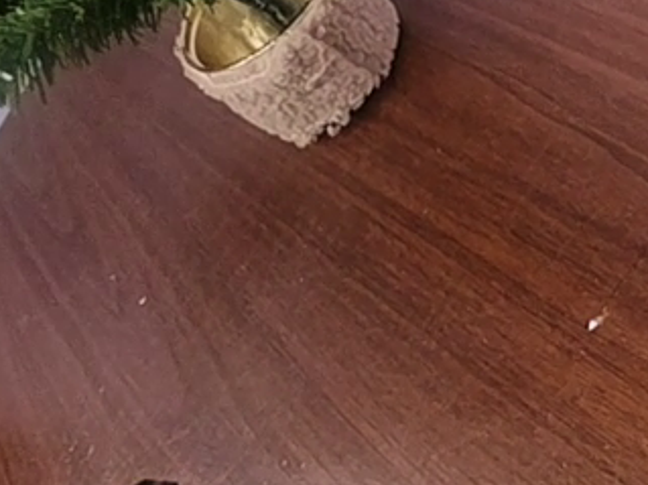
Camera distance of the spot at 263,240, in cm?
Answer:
34 cm.
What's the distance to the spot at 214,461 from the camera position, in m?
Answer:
0.31 m.
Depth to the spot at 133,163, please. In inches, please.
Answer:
18 in.
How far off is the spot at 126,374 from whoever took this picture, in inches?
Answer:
15 in.
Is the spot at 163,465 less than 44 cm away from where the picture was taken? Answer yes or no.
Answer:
Yes.
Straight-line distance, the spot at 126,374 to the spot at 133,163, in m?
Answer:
0.15 m.
